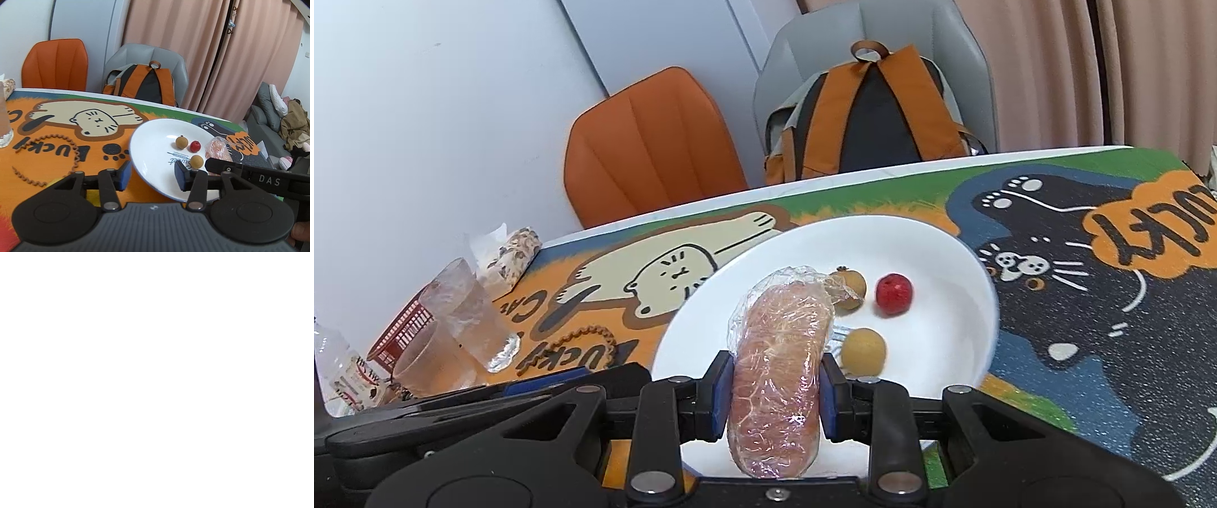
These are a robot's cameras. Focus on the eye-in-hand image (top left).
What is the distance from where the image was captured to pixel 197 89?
60.94 inches

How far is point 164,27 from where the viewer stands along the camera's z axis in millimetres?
1158

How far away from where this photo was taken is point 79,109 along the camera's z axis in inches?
14.03

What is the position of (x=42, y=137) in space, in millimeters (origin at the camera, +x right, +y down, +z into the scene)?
(-236, 17, 237)

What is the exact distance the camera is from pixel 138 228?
46 mm

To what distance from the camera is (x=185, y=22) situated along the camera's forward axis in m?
1.113

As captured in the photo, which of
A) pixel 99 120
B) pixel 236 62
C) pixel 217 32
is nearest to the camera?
pixel 99 120

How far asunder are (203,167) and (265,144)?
5.471ft

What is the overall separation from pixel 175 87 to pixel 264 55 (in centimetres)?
162.6

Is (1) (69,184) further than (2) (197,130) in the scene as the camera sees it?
No

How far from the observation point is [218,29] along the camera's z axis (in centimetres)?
111.7

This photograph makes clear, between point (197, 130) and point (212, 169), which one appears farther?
point (197, 130)

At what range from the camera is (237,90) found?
1.573 meters

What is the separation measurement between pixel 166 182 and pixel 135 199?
60mm

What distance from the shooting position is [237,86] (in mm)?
1535

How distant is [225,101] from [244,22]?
1.059 m

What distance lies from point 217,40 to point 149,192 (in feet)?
5.123

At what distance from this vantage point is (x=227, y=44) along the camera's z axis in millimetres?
1207

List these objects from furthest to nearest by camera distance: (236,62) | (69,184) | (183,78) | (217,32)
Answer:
(236,62), (217,32), (183,78), (69,184)

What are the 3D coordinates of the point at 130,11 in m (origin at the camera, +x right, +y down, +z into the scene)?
(-0.221, -1.128, 1.022)

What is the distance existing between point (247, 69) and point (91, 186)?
1.950m

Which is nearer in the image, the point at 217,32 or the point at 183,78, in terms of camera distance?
the point at 183,78

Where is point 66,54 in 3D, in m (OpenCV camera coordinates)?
(-0.577, -0.497, 0.737)
